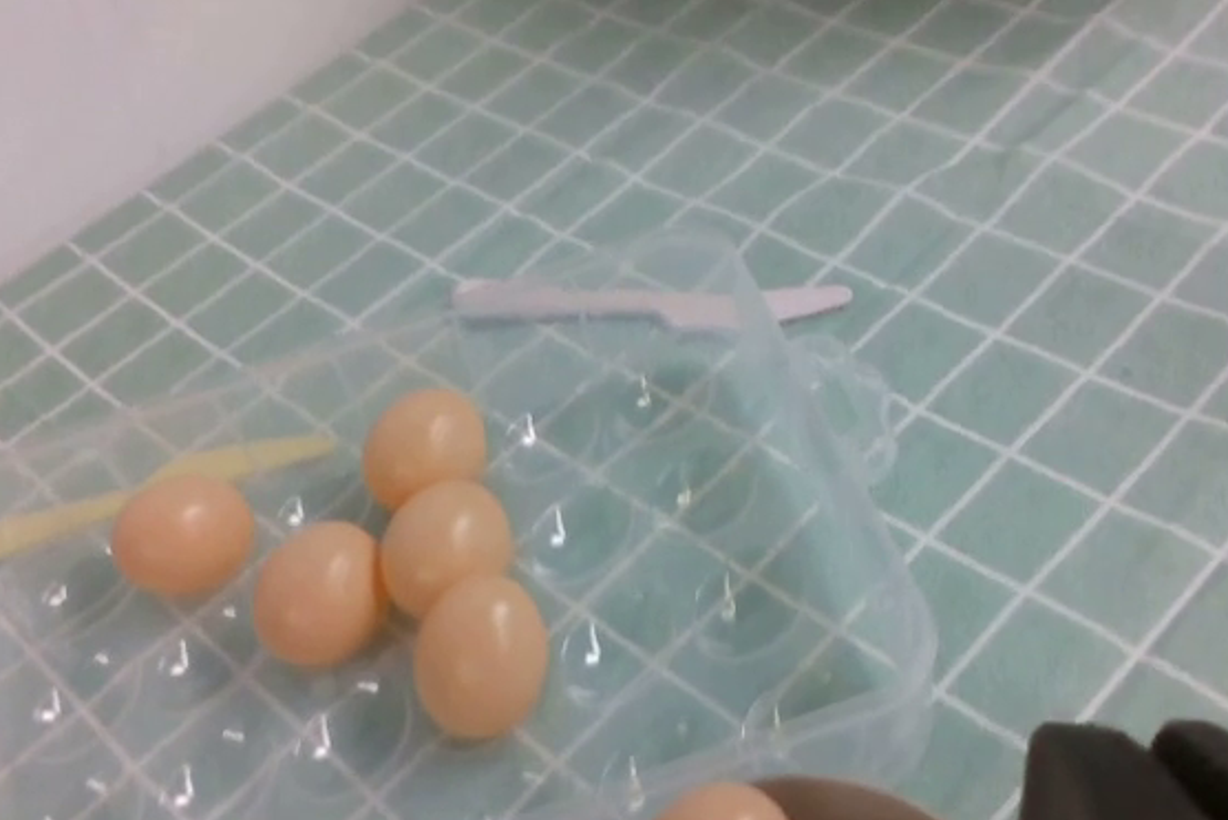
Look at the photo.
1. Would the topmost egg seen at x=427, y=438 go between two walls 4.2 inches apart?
yes
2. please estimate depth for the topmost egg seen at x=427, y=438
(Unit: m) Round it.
0.48 metres
